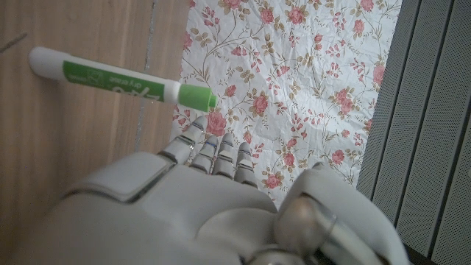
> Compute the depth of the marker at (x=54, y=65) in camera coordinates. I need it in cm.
I'd estimate 10.6cm.
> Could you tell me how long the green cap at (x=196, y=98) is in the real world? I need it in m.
0.028m.
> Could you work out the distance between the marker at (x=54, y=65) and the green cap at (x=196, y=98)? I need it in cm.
Around 9.1cm, point to point.
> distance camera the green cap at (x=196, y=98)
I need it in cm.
The camera is 12.3cm from the green cap at (x=196, y=98).
